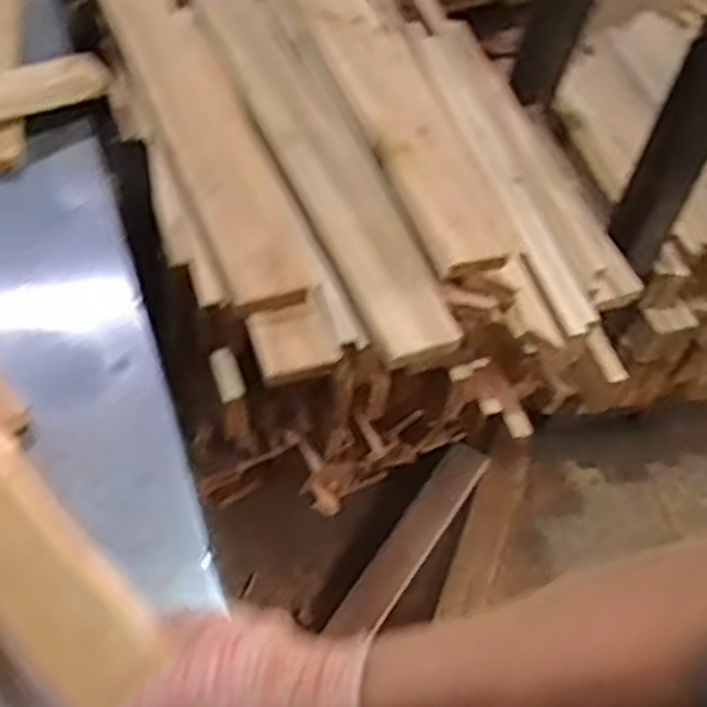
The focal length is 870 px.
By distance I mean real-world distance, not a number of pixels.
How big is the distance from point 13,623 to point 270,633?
155mm

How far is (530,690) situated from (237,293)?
1.787 ft

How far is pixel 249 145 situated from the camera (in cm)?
96.9

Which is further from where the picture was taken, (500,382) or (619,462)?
(619,462)

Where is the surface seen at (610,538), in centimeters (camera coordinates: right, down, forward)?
(47.9, 35.6, 168.0)

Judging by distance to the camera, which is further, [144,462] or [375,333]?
[375,333]

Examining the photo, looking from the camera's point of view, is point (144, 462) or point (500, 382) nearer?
point (144, 462)

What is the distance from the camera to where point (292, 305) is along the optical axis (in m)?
0.849

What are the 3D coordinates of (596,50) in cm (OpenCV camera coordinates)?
(40.6, -50.8, 167.2)

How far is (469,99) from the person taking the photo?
1.240m

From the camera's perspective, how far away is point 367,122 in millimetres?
956

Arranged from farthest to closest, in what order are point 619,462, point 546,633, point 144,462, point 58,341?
1. point 619,462
2. point 58,341
3. point 144,462
4. point 546,633

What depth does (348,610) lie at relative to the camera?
1491 mm

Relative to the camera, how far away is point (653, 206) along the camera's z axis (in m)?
1.274

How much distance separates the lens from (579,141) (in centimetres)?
153.1

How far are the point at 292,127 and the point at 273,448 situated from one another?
0.466 meters

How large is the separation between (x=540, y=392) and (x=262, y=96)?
0.666 meters

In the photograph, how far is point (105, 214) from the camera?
929 millimetres

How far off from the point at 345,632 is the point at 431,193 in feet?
2.887

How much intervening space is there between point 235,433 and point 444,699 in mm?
859

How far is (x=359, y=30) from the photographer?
104.1cm

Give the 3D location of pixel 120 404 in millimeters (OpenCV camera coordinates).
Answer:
(-213, 47, 770)

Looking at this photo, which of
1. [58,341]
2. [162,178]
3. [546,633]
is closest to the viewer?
[546,633]
